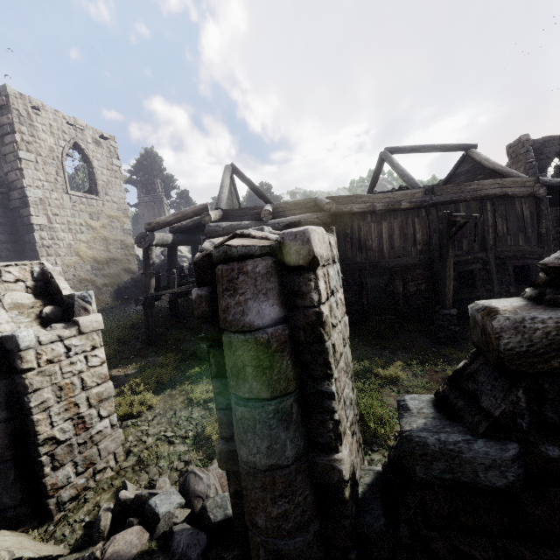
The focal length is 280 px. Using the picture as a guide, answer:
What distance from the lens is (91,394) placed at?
5.04 meters

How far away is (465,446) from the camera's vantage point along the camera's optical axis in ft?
7.59

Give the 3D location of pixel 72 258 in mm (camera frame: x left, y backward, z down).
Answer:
(10895, -14680, -1124)

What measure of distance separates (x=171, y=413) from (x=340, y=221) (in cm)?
957

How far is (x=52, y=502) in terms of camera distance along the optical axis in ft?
14.3

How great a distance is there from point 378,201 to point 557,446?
1128 centimetres

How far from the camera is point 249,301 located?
2375 millimetres

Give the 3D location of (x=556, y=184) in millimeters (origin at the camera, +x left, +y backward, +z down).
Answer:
(-11730, -11859, -4058)

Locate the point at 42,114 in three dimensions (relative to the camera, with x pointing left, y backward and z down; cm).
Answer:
(1200, -1415, -838)

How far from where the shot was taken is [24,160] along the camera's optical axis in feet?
43.1

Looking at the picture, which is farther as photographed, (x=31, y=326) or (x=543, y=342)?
(x=31, y=326)

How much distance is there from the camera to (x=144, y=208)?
37.8 m

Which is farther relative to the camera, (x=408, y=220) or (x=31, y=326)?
(x=408, y=220)

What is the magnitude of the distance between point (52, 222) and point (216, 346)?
51.8 ft

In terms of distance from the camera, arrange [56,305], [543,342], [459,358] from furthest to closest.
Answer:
[459,358], [56,305], [543,342]

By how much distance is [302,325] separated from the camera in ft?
8.30

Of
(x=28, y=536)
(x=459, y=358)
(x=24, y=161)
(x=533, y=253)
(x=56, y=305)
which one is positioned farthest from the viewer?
(x=24, y=161)

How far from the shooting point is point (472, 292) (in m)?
12.4

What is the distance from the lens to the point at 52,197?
1408cm

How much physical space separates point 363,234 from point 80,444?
11.4 m

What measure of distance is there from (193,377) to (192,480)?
3.88 meters

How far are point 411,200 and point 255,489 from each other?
1246 cm

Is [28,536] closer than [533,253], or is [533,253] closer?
[28,536]
